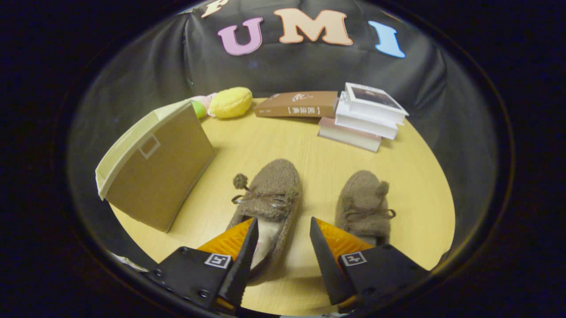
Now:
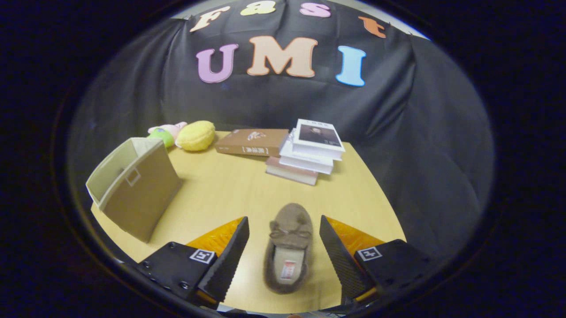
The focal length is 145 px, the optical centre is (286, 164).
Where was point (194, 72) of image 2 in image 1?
[219, 48]
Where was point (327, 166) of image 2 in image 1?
[391, 130]
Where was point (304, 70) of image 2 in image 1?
[341, 38]
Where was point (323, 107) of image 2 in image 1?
[367, 74]
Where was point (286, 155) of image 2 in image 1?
[343, 114]
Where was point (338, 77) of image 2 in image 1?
[377, 46]
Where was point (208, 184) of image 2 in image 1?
[249, 151]
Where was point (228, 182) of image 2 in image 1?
[274, 147]
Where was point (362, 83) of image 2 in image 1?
[403, 55]
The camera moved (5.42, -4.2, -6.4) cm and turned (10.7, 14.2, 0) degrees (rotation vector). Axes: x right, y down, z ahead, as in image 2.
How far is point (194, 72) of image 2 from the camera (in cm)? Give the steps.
Match in image 1: (219, 48)
Lens distortion: too large to triangulate
Depth by eye ≈ 59.2 cm
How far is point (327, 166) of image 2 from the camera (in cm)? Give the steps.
Match in image 1: (391, 130)
Lens distortion: too large to triangulate
Depth by eye ≈ 40.7 cm
